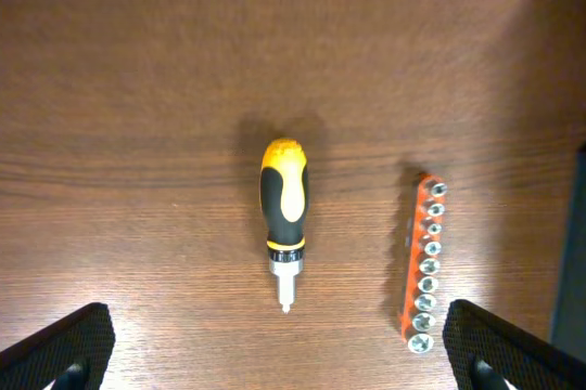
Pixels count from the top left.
Input: Along the line the hand is pointing, how far ahead of the fingertips does the screwdriver lie?
Output: Approximately 0.119 m.
Input: How far to the side of the end effector does the screwdriver lie?
Output: 0.002 m to the right.
